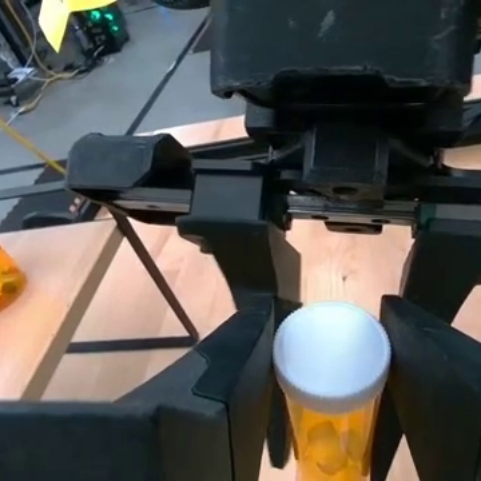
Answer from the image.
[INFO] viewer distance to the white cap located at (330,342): 10 centimeters
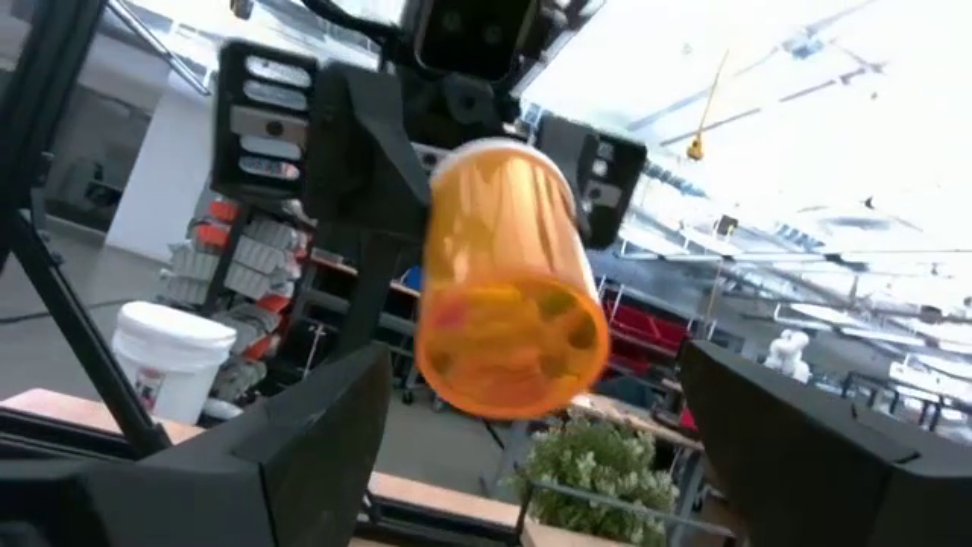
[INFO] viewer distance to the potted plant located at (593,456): 52 centimeters
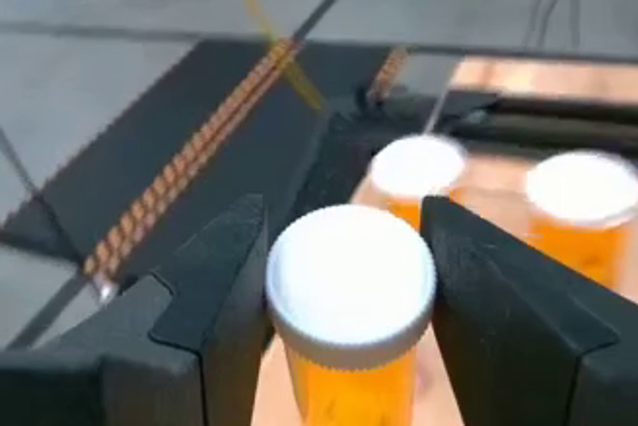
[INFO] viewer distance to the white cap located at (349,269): 9 centimeters
